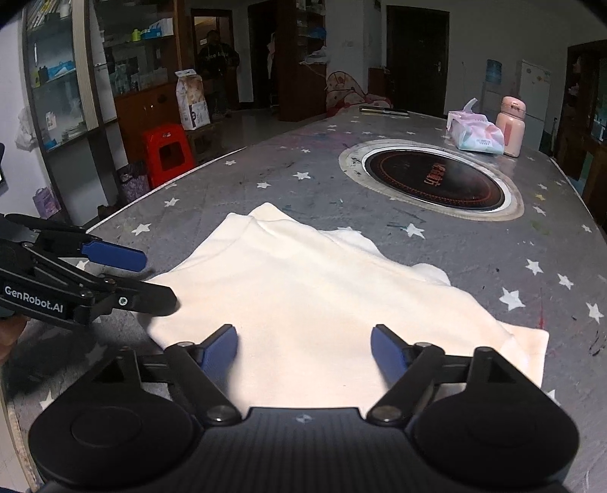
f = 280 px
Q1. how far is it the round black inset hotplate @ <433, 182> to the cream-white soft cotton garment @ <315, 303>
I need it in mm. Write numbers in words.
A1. three hundred eleven millimetres

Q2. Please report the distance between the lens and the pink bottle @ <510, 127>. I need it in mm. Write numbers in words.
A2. four hundred eighty millimetres

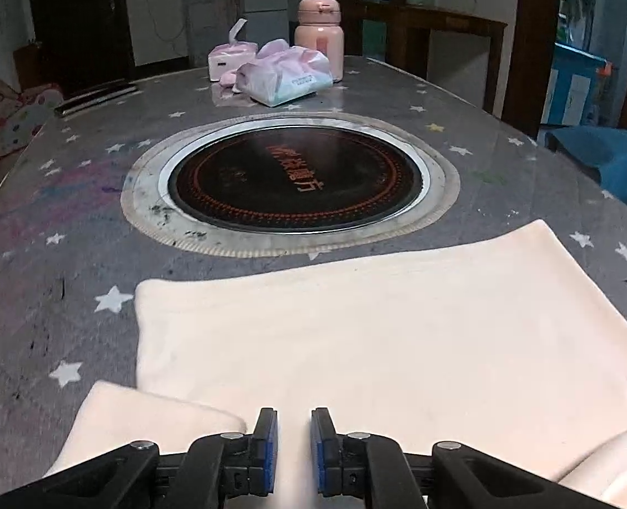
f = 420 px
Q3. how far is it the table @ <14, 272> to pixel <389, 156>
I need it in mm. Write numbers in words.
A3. three hundred sixty millimetres

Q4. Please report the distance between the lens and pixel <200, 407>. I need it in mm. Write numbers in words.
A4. one hundred sixty-two millimetres

